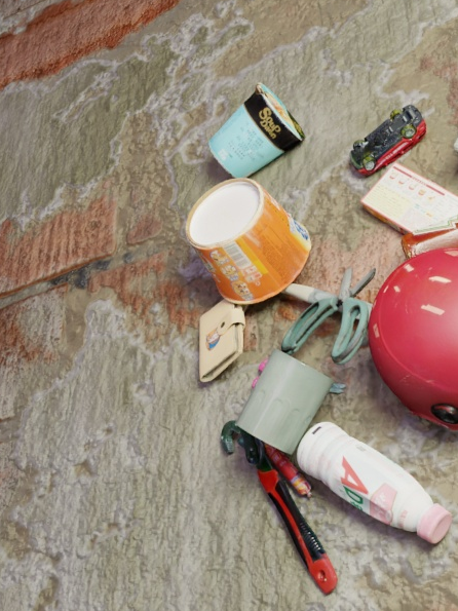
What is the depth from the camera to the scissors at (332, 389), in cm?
123.1
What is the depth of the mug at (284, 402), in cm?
114.6
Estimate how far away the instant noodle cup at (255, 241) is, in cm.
127.8
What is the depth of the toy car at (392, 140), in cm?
133.4
